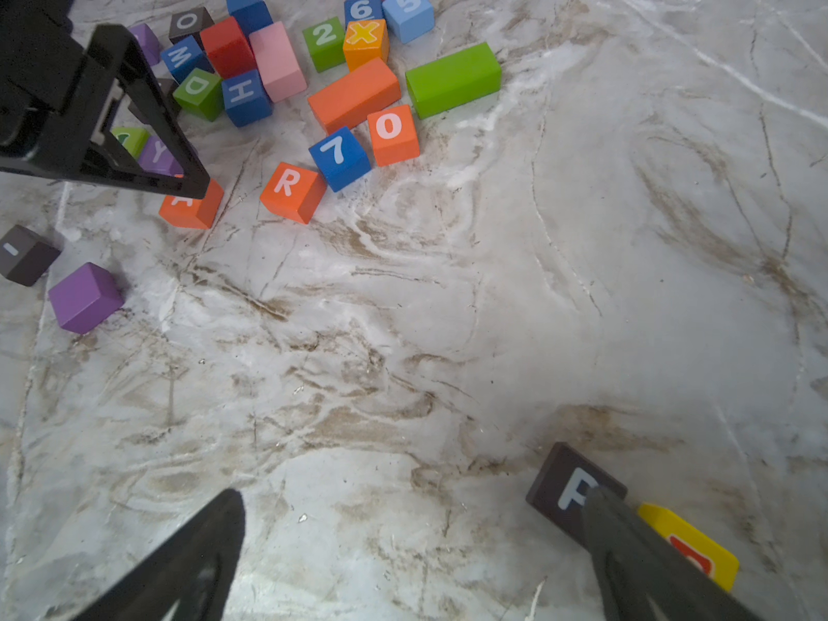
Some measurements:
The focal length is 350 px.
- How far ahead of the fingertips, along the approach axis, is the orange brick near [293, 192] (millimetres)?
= 162
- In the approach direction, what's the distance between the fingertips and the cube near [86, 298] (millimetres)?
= 128
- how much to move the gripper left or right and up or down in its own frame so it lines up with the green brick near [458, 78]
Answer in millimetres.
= right: 27 and up: 112
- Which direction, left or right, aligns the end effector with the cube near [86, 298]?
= left
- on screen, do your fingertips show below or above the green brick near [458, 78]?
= below
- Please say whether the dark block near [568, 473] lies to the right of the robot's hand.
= yep
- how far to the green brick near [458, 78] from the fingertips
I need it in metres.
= 0.238
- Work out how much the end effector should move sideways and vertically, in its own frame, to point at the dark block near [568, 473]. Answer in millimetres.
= right: 65 and down: 38
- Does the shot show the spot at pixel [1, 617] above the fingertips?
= nope
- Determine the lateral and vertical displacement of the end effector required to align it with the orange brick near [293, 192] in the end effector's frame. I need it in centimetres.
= left: 7.8 and up: 5.1
